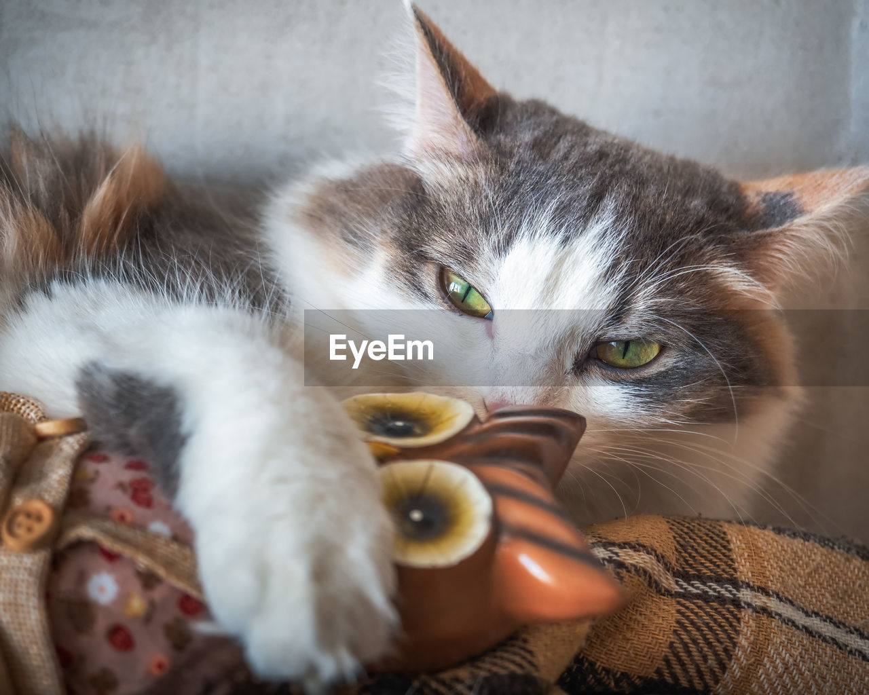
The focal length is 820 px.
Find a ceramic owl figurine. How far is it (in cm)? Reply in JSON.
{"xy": [477, 523], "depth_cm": 21.0}
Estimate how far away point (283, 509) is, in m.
0.204
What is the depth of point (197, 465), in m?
0.219
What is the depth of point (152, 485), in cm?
22.9
